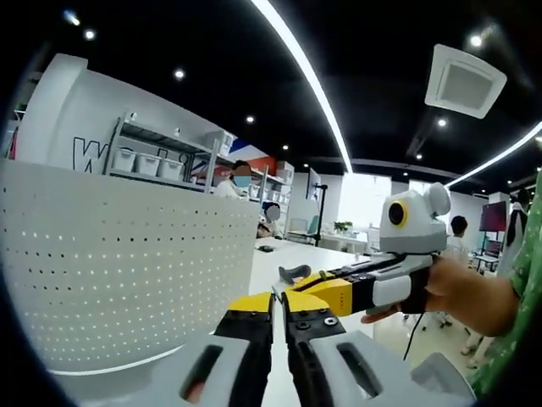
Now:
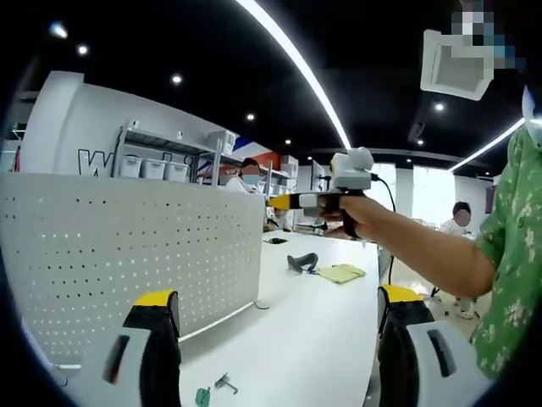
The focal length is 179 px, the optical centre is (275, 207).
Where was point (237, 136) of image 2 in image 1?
[235, 137]
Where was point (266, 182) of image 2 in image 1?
[260, 187]
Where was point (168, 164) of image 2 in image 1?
[162, 161]
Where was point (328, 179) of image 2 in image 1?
[324, 188]
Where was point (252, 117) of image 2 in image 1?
[252, 120]
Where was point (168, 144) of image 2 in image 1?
[164, 140]
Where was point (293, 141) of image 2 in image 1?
[290, 147]
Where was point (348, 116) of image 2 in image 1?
[349, 126]
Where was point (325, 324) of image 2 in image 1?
hidden
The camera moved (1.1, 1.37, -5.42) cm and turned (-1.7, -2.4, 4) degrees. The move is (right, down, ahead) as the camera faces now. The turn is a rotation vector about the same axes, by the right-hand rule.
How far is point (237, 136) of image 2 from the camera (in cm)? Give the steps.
Same point in image 1: (235, 137)
Lens distortion: too large to triangulate
Depth ≈ 380.9 cm
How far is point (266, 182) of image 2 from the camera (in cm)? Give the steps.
Same point in image 1: (260, 187)
Lens distortion: small
Without the rotation = (260, 187) rotated by (1.7, 2.4, -4) degrees = (266, 183)
Parallax in y = 183 − 182 = 1 px, too small to triangulate
Depth ≈ 383.8 cm
